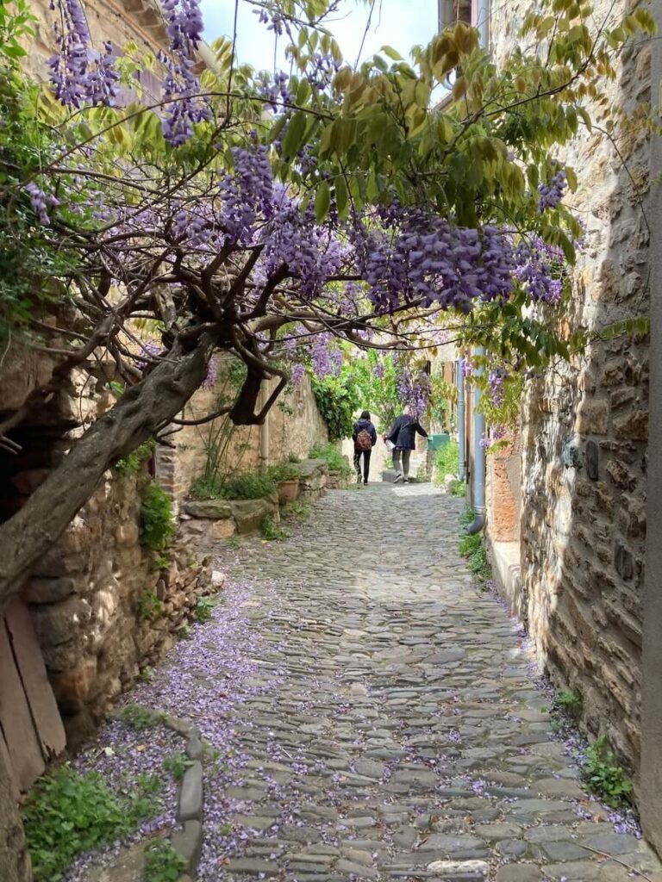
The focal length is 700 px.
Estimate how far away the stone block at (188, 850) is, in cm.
235.9
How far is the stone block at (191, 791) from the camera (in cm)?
262.1
